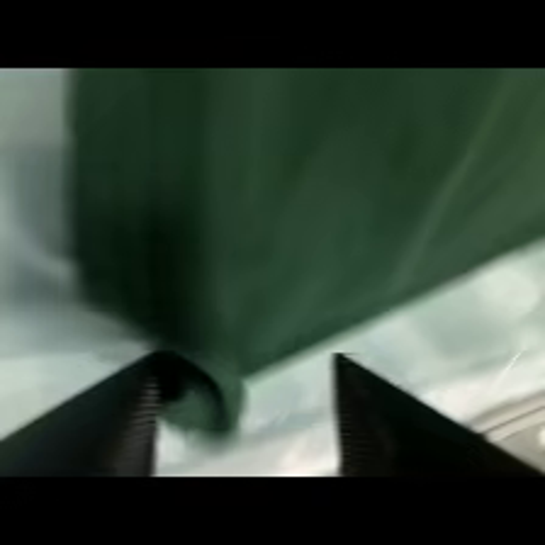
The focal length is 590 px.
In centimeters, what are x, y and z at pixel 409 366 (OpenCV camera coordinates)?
(7.6, 4.1, 28.4)

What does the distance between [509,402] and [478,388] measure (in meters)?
0.069

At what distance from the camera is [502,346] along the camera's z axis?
12.89 inches

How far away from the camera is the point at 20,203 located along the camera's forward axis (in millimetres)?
128

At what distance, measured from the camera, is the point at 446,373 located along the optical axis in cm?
31.2

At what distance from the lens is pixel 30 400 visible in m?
0.169

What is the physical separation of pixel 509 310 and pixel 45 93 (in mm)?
258

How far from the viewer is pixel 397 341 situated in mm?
261

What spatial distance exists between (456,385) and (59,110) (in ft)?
0.914

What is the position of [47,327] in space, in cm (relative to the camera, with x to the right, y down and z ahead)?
(-5.5, 1.2, 15.5)

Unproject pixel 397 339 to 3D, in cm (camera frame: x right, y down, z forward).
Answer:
(6.4, 2.6, 25.9)

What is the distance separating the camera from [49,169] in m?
0.126

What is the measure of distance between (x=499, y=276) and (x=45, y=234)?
0.684 ft

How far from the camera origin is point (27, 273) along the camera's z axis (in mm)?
141

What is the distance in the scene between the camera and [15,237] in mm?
133

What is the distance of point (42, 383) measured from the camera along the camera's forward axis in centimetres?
16.7
